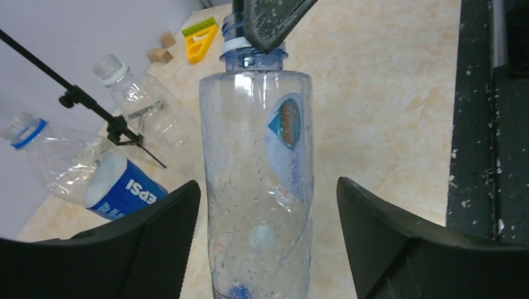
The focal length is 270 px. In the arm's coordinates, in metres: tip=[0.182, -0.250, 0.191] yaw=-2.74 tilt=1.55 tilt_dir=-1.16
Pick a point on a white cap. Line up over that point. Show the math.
White cap: pixel (109, 68)
Where the gripper would land: (268, 184)
Gap right in the picture ~ -0.167 m
Gap up in the picture ~ 0.161 m
Picture right, in the arm's axes = (cos(yaw), sin(yaw)) = (cos(-2.74), sin(-2.74)) = (-0.920, -0.391)
Picture up, in the arm's axes = (-sin(yaw), cos(yaw)) = (0.391, -0.920)
Move = gap right * picture right + gap up * picture up = -0.167 * (-0.920, -0.391) + 0.161 * (0.391, -0.920) = (0.217, -0.083) m
Goal = tip + move = (0.182, -0.250) + (0.217, -0.083) = (0.399, -0.333) m
Length of the move = sqrt(0.217**2 + (-0.083)**2) = 0.232 m
Lined up already (within 0.02 m)? 0.232 >= 0.02, so no
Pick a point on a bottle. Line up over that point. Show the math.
Bottle: pixel (83, 170)
Where the gripper would land: (268, 184)
Gap right in the picture ~ -0.187 m
Gap up in the picture ~ 0.060 m
Picture right, in the arm's axes = (cos(yaw), sin(yaw)) = (cos(-2.74), sin(-2.74)) = (-0.920, -0.391)
Picture up, in the arm's axes = (-sin(yaw), cos(yaw)) = (0.391, -0.920)
Move = gap right * picture right + gap up * picture up = -0.187 * (-0.920, -0.391) + 0.060 * (0.391, -0.920) = (0.196, 0.018) m
Goal = tip + move = (0.182, -0.250) + (0.196, 0.018) = (0.378, -0.232) m
Length of the move = sqrt(0.196**2 + 0.018**2) = 0.197 m
Lined up already (within 0.02 m)? 0.197 >= 0.02, so no
